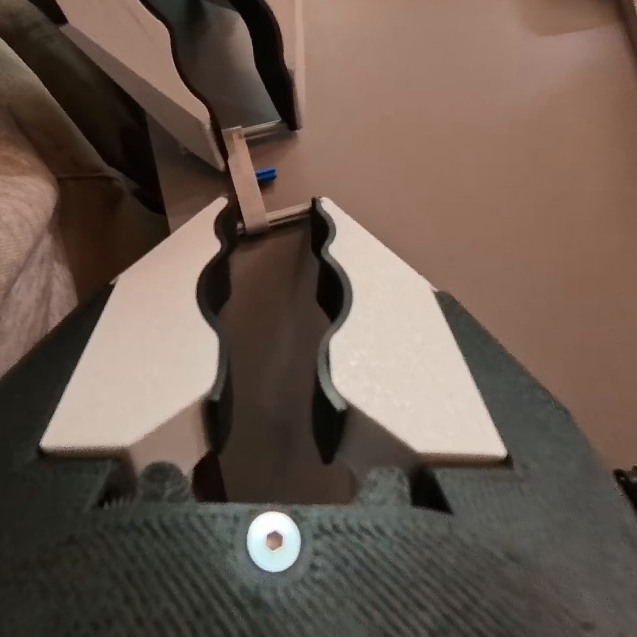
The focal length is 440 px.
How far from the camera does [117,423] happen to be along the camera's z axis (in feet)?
0.223

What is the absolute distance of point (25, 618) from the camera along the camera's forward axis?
48 mm

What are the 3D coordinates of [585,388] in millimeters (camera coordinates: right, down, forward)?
(91, 21, 172)

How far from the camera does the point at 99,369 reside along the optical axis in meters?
0.075

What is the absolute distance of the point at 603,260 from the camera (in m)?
0.172

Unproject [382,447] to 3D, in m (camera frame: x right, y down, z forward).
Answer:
(0.009, 0.019, 0.075)

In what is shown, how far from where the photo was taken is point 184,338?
3.19 inches

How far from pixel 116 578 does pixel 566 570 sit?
2.02 inches

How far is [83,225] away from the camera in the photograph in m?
0.146

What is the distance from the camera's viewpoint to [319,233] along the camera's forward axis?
13.3 cm

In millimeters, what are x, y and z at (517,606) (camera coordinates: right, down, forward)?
(20, 28, 54)

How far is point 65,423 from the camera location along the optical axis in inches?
2.63

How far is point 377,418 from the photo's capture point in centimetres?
7.3

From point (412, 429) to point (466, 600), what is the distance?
0.023 meters
